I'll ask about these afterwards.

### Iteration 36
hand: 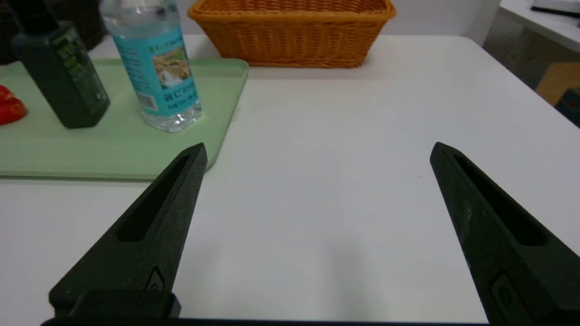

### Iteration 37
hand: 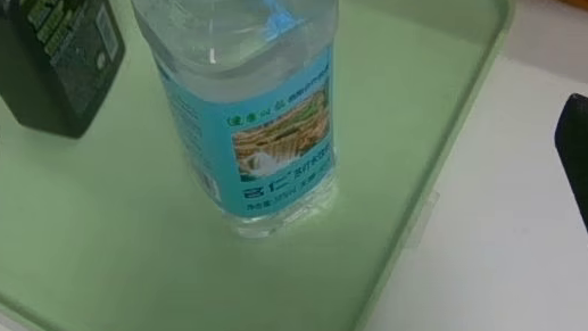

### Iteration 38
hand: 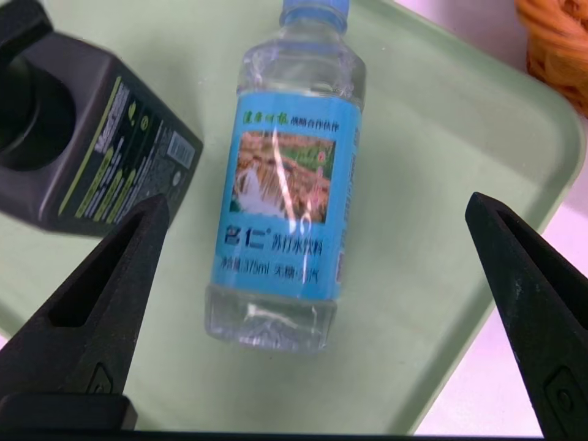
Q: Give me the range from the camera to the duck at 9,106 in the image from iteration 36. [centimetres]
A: approx. 34.3 cm
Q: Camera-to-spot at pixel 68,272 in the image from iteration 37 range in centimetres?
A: approx. 32.4 cm
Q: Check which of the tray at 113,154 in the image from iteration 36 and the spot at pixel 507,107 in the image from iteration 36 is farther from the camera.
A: the spot at pixel 507,107 in the image from iteration 36
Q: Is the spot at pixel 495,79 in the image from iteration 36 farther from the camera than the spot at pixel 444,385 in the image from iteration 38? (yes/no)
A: yes
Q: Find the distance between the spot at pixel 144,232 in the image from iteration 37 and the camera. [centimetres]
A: approx. 33.2 cm
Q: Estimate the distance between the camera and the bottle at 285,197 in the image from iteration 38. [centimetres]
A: approx. 16.0 cm
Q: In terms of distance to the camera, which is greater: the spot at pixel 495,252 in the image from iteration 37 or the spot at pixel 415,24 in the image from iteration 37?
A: the spot at pixel 415,24 in the image from iteration 37
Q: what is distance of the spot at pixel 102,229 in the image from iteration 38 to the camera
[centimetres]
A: approx. 15.4 cm
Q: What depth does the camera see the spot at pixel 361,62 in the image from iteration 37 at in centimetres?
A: approx. 37.6 cm
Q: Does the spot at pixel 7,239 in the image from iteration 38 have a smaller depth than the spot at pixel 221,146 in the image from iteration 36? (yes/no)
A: yes
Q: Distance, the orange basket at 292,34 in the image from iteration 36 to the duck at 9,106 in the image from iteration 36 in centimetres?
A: approx. 36.0 cm
